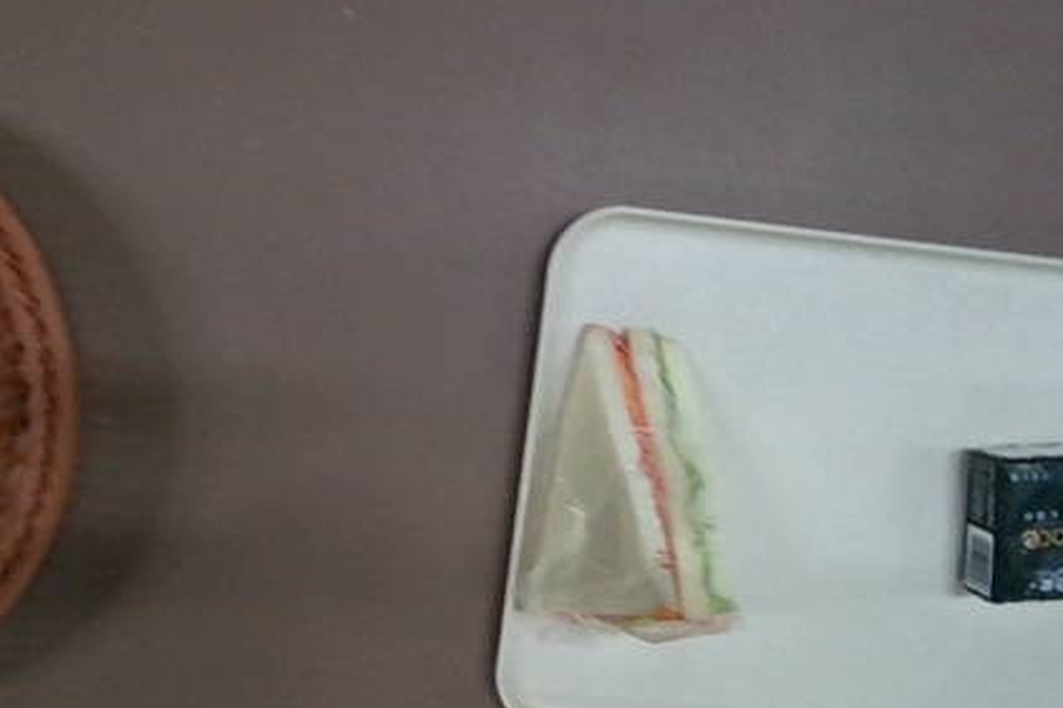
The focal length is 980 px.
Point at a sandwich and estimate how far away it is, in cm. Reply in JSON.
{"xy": [618, 553], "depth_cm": 42.7}
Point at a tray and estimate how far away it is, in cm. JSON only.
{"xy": [860, 359], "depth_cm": 48.2}
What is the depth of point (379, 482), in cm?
48.6
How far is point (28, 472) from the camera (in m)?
0.438
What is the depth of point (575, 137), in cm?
46.8
